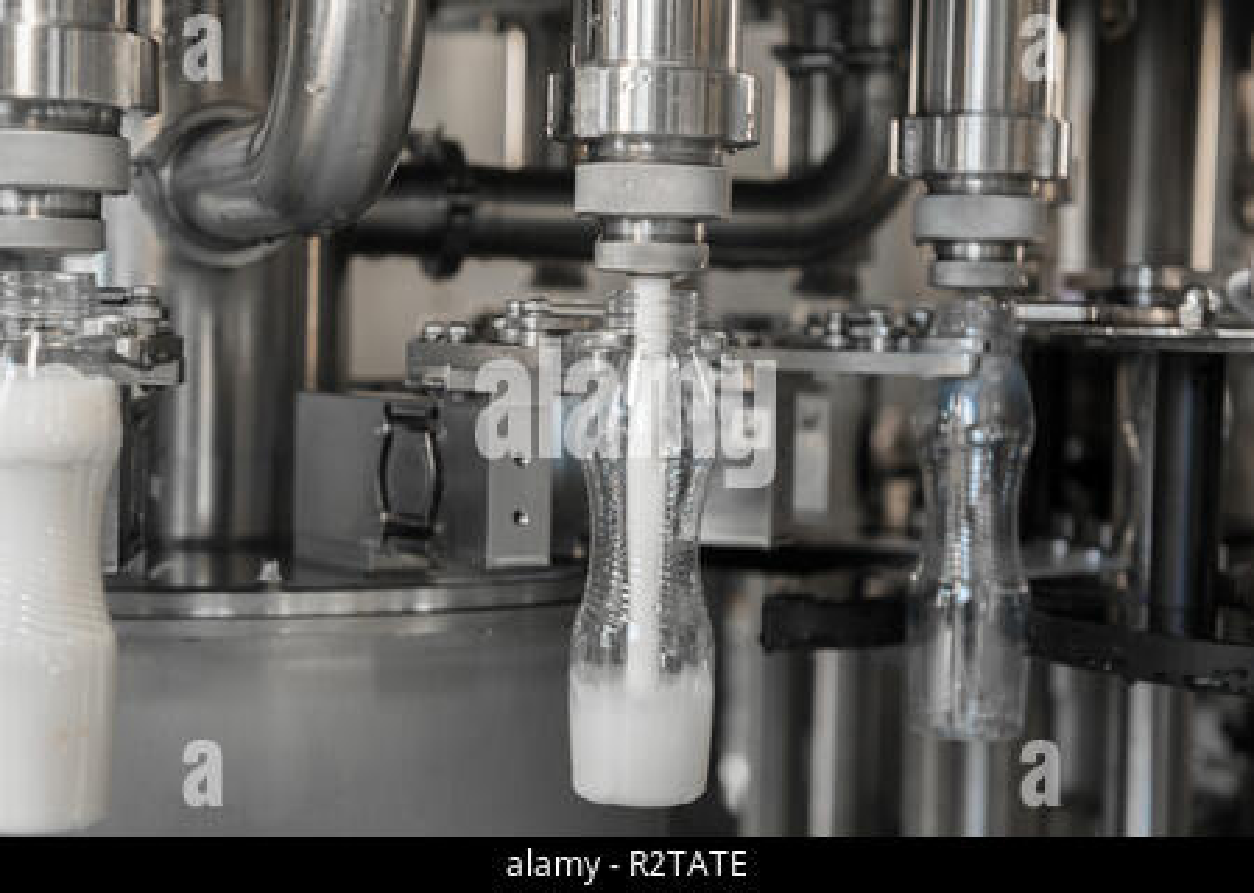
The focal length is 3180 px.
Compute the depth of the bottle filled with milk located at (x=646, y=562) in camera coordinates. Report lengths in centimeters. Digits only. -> 122.2
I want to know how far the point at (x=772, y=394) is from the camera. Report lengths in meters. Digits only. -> 1.647
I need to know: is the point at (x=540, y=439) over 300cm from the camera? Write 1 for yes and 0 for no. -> 0
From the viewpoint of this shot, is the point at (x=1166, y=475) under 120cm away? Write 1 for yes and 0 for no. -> 0
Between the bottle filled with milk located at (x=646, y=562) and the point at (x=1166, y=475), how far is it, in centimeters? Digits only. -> 51.8
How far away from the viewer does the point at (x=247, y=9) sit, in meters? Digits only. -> 1.717
